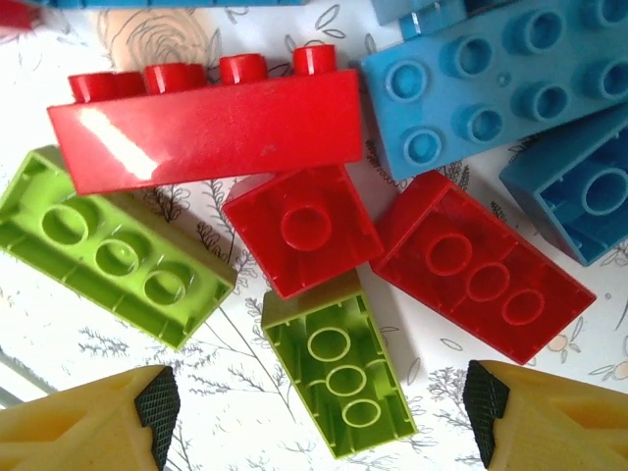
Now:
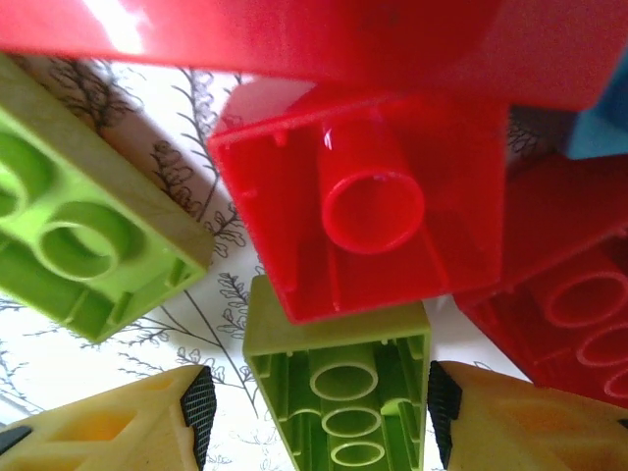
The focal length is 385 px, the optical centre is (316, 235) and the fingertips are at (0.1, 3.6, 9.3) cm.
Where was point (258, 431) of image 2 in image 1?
[299, 437]
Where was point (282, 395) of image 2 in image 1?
[296, 366]
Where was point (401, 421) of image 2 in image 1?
[387, 380]
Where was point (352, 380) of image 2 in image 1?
[337, 345]
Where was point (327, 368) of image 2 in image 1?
[315, 334]
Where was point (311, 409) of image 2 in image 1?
[320, 379]
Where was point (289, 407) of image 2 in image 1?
[303, 376]
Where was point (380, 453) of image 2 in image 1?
[377, 410]
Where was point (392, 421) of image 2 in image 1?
[380, 382]
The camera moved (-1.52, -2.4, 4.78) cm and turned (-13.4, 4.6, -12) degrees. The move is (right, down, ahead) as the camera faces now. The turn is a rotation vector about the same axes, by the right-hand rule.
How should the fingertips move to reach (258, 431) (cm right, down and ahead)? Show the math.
Match in image 1: (299, 437)
Lens distortion: small
With the camera's turn undone = (299, 437) rotated by (13.4, -4.6, 12) degrees = (241, 325)
Shift in y = 325 - 431 = -106 px
Pixels from centre = 325 - 235 = 90 px
Depth = (focal length * move down - pixels from centre * move ahead) / shift = (385 * (-2.4) - 90 * 4.78) / (-106) = (-924 - 430.2) / (-106) = -1354.2 / (-106) = 12.8 cm
Right of the camera = (x - centre x) * depth / focal length = (258 - 316) * 12.8 / 385 = -1.9 cm
Down from the camera = (y - centre y) * depth / focal length = (431 - 235) * 12.8 / 385 = 6.5 cm
From the fingertips = (right, down, depth) - fingertips = (-1.9, 6.5, 12.8) - (0.1, 3.6, 9.3) = (-2.0, 2.9, 3.5) cm
Between the fingers? no
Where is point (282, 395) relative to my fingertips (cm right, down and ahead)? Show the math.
Match in image 1: (296, 366)
Lens distortion: small
With the camera's turn undone = (296, 366) rotated by (13.4, -4.6, 12) degrees = (250, 263)
Shift in y = 263 - 395 = -132 px
Pixels from centre = 263 - 235 = 28 px
Depth = (focal length * move down - pixels from centre * move ahead) / shift = (385 * (-2.4) - 28 * 4.78) / (-132) = (-924 - 133.84) / (-132) = -1057.84 / (-132) = 8.0 cm
Right of the camera = (x - centre x) * depth / focal length = (282 - 316) * 8.0 / 385 = -0.7 cm
Down from the camera = (y - centre y) * depth / focal length = (395 - 235) * 8.0 / 385 = 3.3 cm
From the fingertips = (right, down, depth) - fingertips = (-0.7, 3.3, 8.0) - (0.1, 3.6, 9.3) = (-0.8, -0.3, -1.3) cm
Between the fingers? yes
